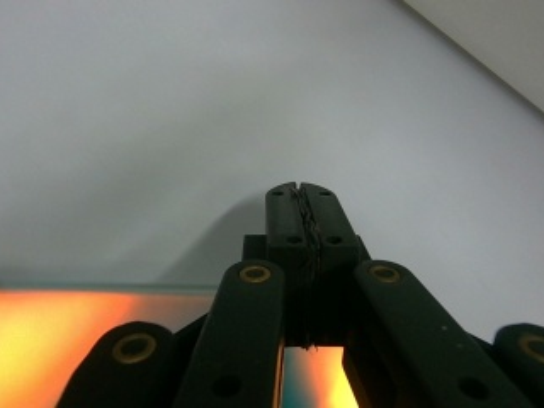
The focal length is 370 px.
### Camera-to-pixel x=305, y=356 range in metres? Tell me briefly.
Close to 0.089 metres.

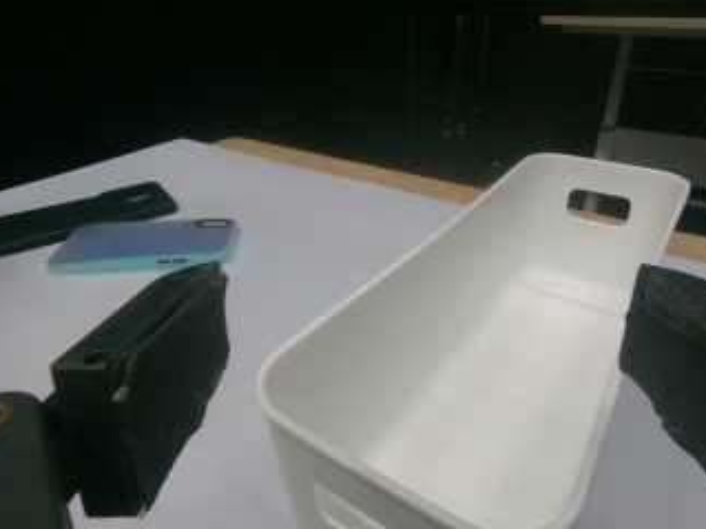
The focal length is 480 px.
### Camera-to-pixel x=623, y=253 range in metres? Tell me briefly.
Close to 0.317 metres.

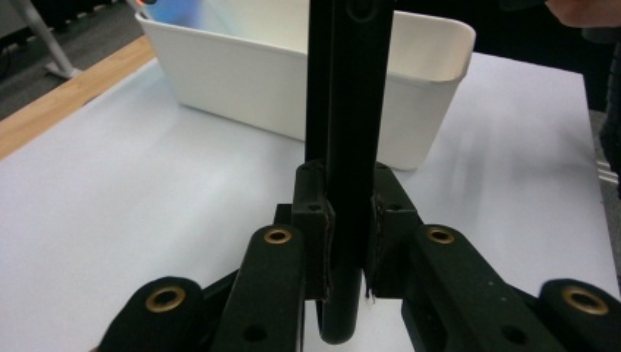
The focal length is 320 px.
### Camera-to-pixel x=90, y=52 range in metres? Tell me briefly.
Close to 1.695 metres.

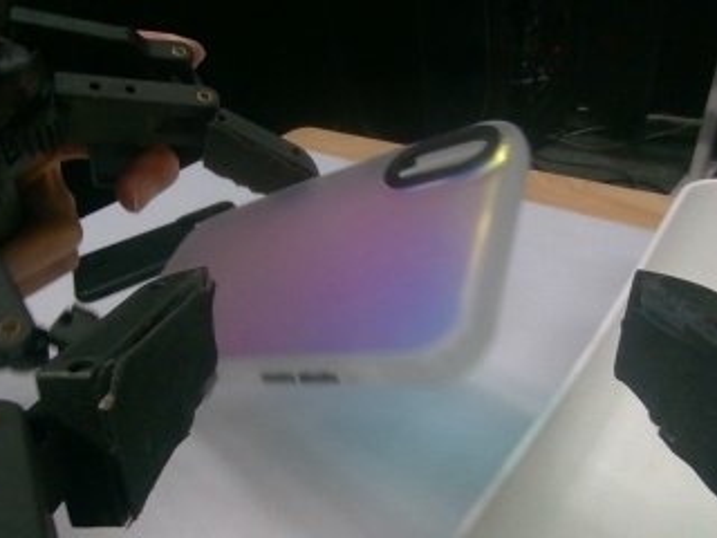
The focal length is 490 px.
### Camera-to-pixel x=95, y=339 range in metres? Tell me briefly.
Close to 0.069 metres.

